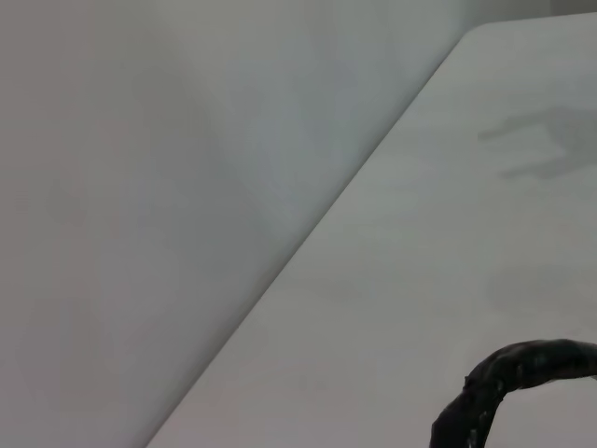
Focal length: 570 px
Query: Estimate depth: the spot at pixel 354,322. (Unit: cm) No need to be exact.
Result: 45
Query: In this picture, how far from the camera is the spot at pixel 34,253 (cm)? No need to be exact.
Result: 36
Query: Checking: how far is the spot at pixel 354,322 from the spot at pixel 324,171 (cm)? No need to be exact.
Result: 18
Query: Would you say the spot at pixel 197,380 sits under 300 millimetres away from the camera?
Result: nope
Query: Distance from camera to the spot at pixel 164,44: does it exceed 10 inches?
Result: yep
